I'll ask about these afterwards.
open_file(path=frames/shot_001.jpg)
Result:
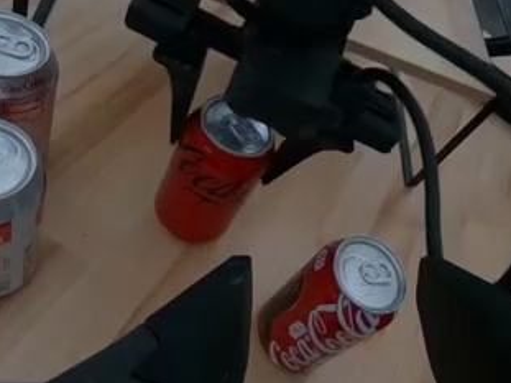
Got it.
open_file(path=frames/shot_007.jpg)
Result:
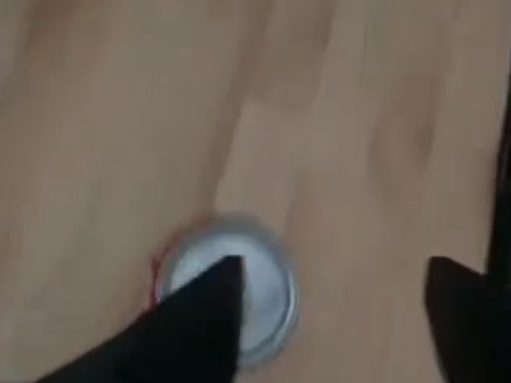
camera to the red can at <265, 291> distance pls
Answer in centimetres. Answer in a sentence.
As far as I can tell, the red can at <265, 291> is 20.7 centimeters from the camera.
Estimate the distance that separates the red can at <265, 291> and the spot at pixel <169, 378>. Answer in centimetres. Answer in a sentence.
The actual distance between the red can at <265, 291> and the spot at pixel <169, 378> is close to 14.7 centimeters.
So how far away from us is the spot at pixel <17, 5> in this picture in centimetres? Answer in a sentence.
Relative to the camera, the spot at pixel <17, 5> sits at a depth of 33.5 centimeters.
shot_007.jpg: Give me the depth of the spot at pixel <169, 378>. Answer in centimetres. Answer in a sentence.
The camera is separated from the spot at pixel <169, 378> by 6.1 centimeters.
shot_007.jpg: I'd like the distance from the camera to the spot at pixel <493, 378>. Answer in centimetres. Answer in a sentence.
The z-distance from the camera to the spot at pixel <493, 378> is 7.6 centimeters.
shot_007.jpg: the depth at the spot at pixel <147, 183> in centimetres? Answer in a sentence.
The distance between the lens and the spot at pixel <147, 183> is 32.9 centimeters.
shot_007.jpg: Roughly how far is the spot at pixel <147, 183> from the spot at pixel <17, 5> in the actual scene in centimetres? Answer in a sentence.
A string stretched from the spot at pixel <147, 183> to the spot at pixel <17, 5> would measure 13.6 centimeters.
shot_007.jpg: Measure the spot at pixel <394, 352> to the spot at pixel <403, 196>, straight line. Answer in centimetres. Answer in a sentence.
The direct distance between the spot at pixel <394, 352> and the spot at pixel <403, 196> works out to 10.5 centimeters.
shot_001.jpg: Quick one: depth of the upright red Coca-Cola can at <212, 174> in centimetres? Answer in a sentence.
From where the picture was taken, the upright red Coca-Cola can at <212, 174> is about 36.4 centimeters away.
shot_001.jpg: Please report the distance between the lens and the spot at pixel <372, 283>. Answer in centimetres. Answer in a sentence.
The spot at pixel <372, 283> lies at roughly 33.3 centimeters from the camera.
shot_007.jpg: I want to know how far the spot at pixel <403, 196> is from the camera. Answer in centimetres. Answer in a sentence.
The spot at pixel <403, 196> is at a depth of 36.6 centimeters.
